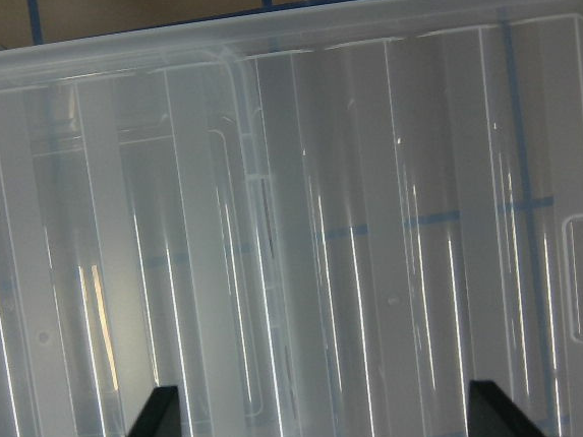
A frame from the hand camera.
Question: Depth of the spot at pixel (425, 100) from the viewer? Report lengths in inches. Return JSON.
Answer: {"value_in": 19.4}

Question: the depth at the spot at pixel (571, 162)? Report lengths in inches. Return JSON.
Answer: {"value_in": 19.5}

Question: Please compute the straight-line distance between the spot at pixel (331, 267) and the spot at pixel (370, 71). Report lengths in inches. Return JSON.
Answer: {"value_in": 8.2}

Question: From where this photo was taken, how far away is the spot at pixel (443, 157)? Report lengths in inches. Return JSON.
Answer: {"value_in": 19.5}

